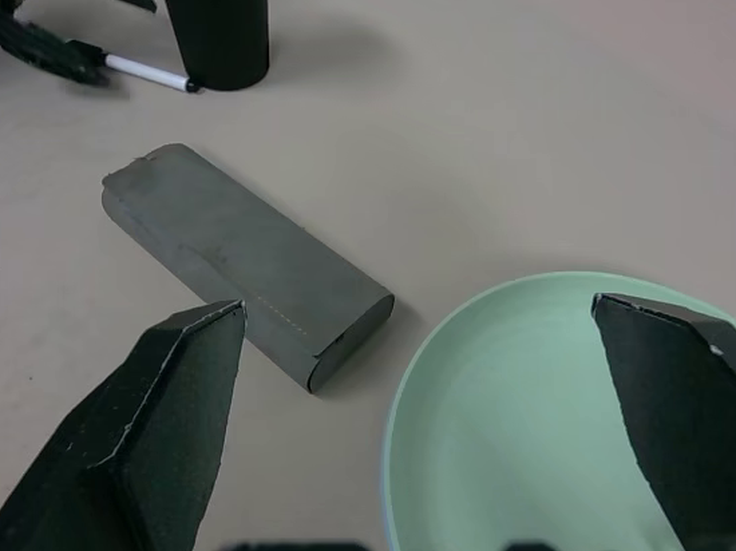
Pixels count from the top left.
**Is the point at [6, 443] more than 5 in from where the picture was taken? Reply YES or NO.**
YES

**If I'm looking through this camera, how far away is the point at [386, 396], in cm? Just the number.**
24.1

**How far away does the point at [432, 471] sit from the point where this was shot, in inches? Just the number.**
8.7

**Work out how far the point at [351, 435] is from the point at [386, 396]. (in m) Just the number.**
0.024

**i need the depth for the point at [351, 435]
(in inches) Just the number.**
9.0

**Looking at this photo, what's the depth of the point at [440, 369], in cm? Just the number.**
24.4

